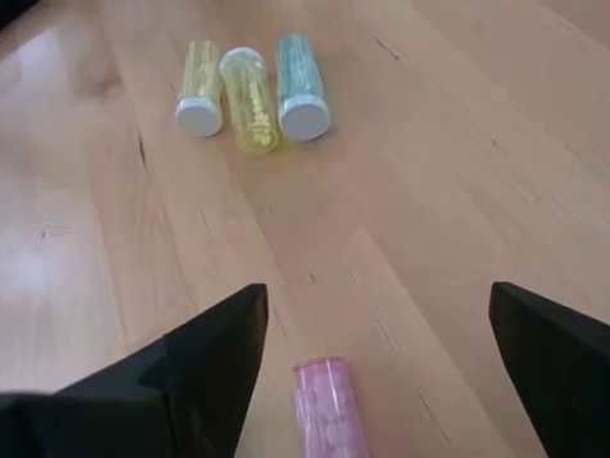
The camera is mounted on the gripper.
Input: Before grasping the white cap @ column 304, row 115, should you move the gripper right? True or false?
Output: False.
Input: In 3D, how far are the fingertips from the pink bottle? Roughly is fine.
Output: 85 millimetres.
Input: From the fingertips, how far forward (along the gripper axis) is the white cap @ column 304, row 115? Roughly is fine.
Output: 127 millimetres.
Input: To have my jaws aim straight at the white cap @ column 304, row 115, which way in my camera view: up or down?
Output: Up.
